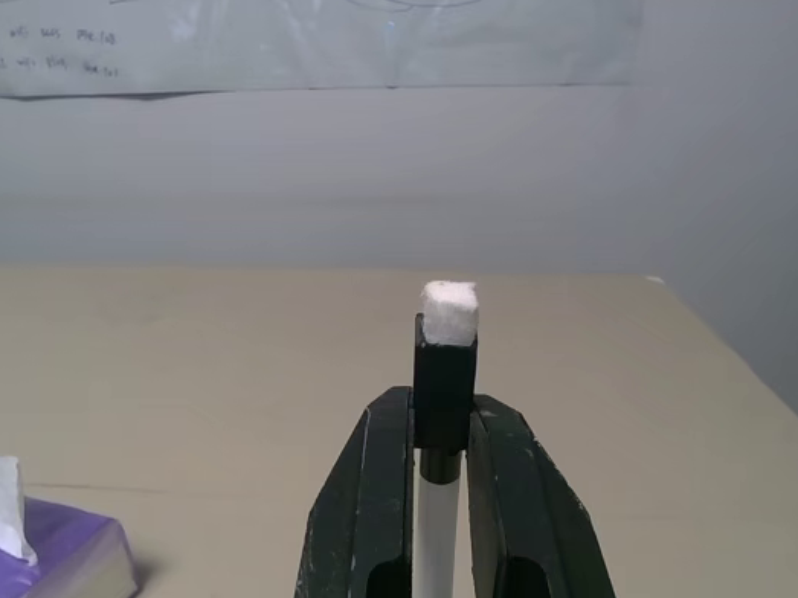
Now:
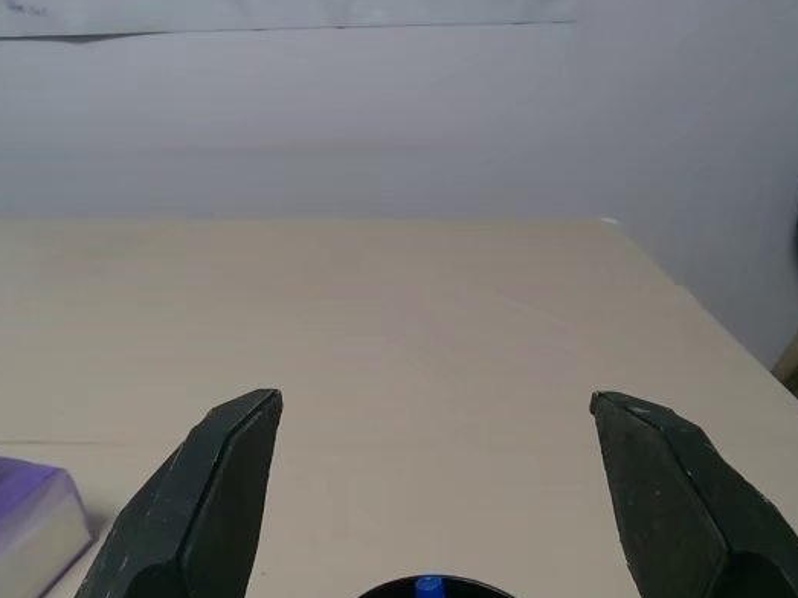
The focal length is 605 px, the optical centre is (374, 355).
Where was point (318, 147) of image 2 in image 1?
[365, 200]
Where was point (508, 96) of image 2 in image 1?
[555, 156]
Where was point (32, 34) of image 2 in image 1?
[104, 92]
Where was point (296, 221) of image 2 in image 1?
[343, 273]
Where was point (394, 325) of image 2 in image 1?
hidden
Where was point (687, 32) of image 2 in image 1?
[736, 98]
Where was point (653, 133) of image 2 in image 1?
[701, 194]
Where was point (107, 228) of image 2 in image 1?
[161, 274]
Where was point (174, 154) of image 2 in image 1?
[227, 204]
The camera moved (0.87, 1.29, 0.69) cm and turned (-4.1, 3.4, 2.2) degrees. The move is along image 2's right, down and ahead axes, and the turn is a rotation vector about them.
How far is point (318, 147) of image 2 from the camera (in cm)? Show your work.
In image 1: (365, 200)
Lens distortion: small
Without the rotation = (365, 200) rotated by (4.1, -3.4, -2.2) degrees = (321, 154)
Parallax in y = 154 - 147 = 7 px, too small to triangulate
Depth by eye ≈ 129.3 cm
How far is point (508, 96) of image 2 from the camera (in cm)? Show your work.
In image 1: (555, 156)
Lens distortion: small
Without the rotation = (555, 156) rotated by (4.1, -3.4, -2.2) degrees = (512, 104)
Parallax in y = 104 - 96 = 8 px, too small to triangulate
Depth by eye ≈ 123.1 cm
